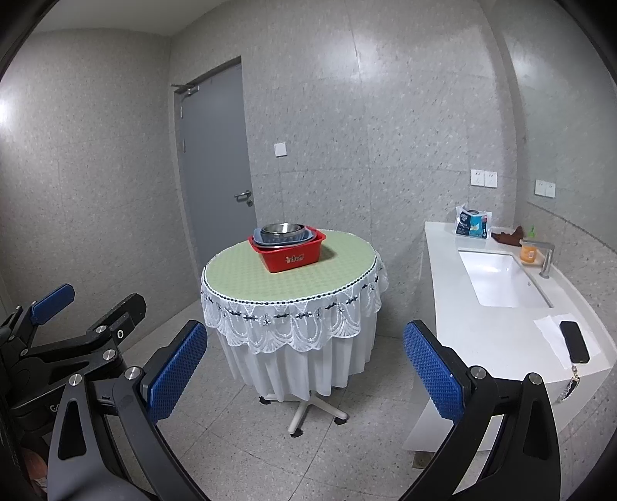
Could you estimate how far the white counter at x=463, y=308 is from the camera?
51.4 cm, roughly.
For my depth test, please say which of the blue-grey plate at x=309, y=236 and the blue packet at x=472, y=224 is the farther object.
Farther: the blue packet
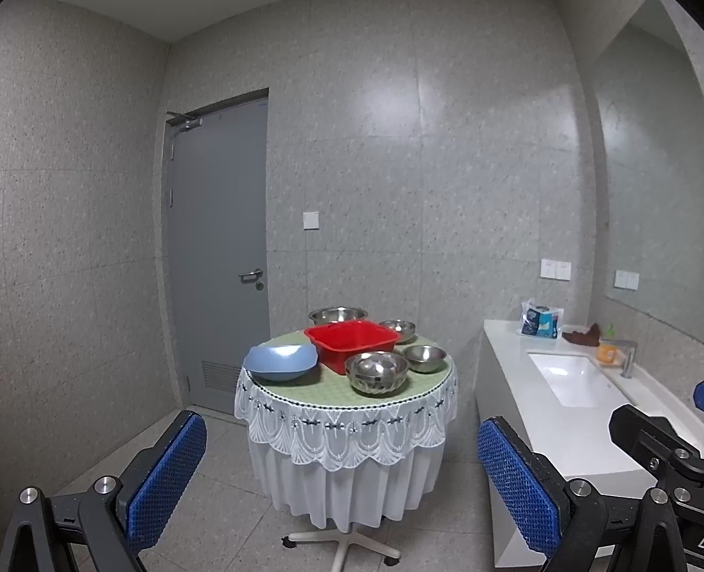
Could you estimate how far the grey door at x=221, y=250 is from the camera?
197.0 cm, roughly.
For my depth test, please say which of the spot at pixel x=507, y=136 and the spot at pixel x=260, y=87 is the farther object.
Farther: the spot at pixel x=260, y=87
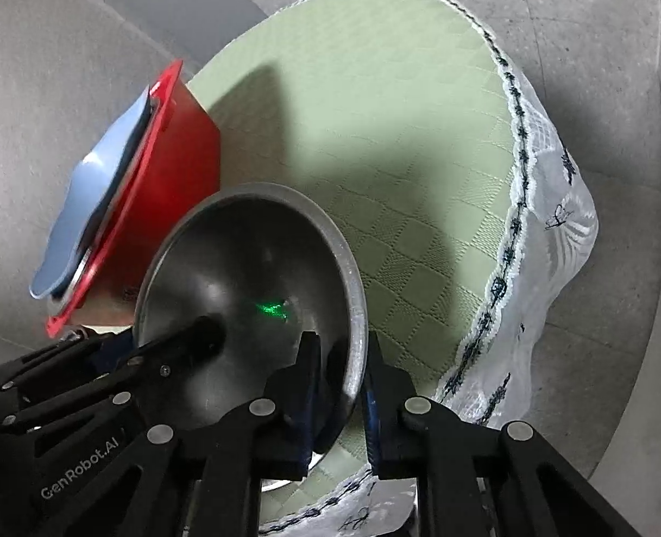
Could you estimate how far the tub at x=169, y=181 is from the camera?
17.7 cm, roughly.
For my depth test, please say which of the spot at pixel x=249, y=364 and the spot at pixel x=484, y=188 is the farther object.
Farther: the spot at pixel x=249, y=364
